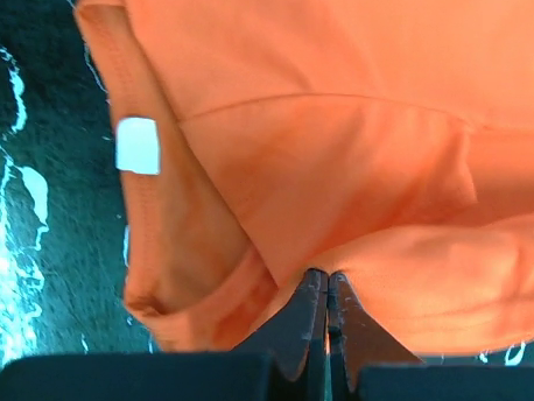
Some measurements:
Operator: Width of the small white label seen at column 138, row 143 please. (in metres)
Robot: 0.019
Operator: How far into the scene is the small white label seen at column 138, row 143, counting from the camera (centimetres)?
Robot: 21.5
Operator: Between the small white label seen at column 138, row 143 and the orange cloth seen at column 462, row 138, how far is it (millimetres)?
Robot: 195
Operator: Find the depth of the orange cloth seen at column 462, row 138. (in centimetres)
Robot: 29.6
